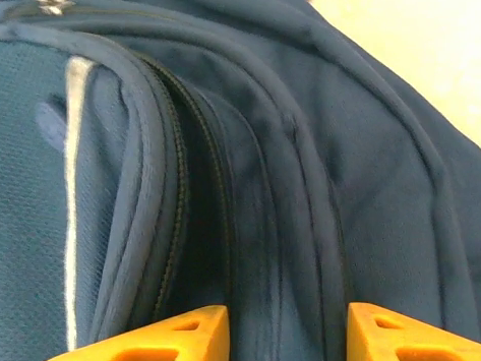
how far to the dark zip at (181, 192) from the fingertips
3.9 cm
